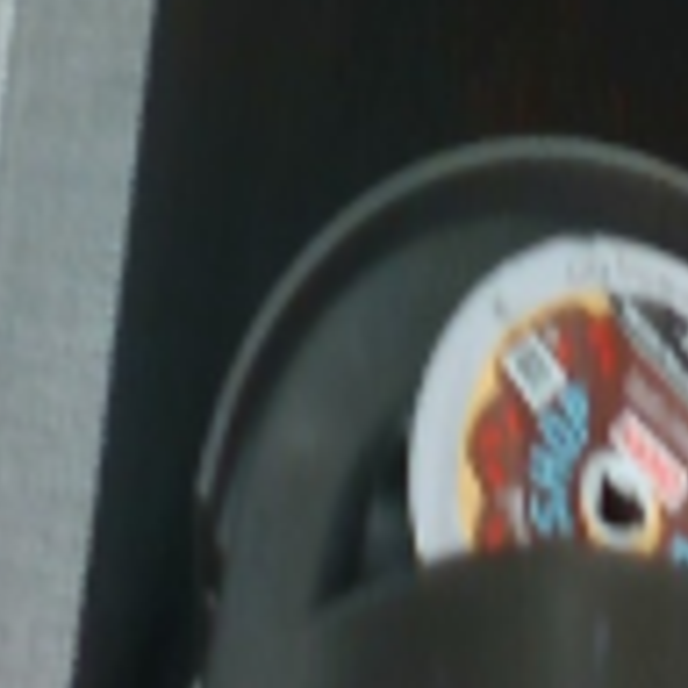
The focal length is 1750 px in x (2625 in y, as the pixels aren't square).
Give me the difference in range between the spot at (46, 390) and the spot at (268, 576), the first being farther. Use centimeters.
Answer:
28.0cm.
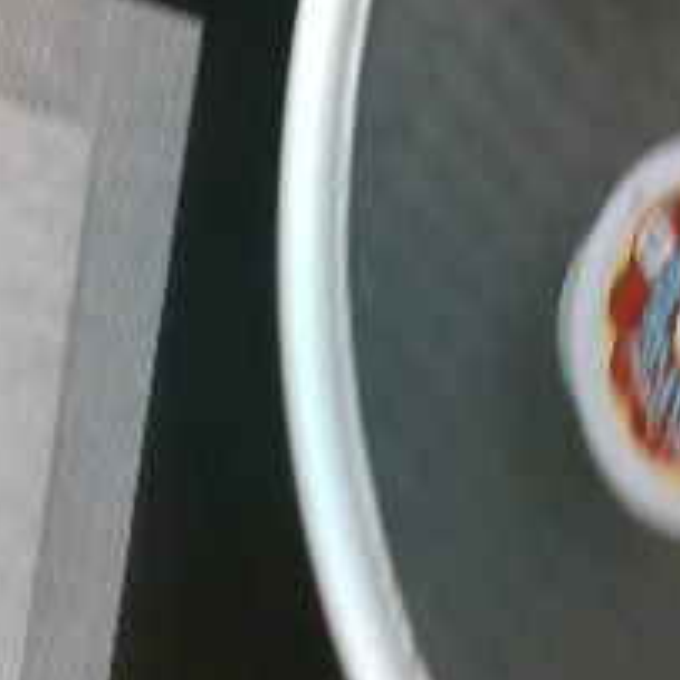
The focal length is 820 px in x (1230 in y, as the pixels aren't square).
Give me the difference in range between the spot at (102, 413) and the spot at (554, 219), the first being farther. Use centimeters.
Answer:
18.3cm.
